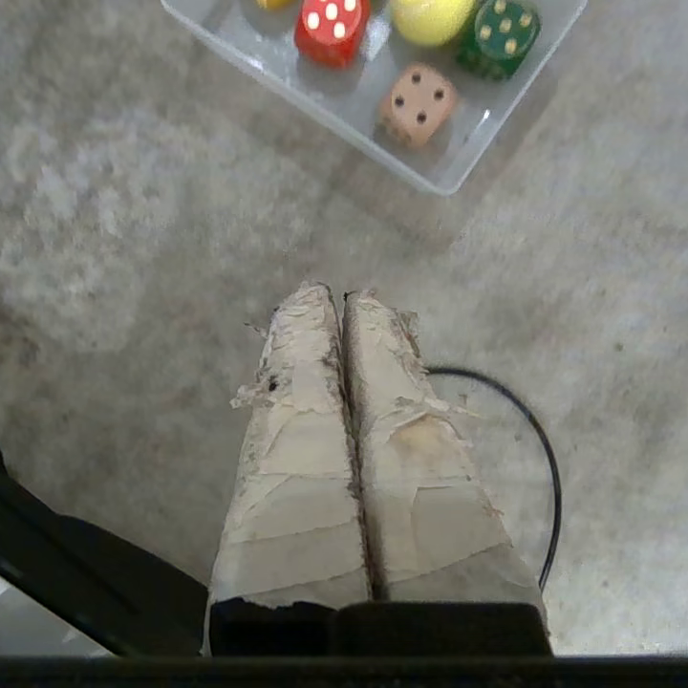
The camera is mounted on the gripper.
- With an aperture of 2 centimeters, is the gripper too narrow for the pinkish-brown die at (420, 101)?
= yep
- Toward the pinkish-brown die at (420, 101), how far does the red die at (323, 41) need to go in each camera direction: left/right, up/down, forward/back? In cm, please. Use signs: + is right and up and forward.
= +7.4, -4.6, -0.1
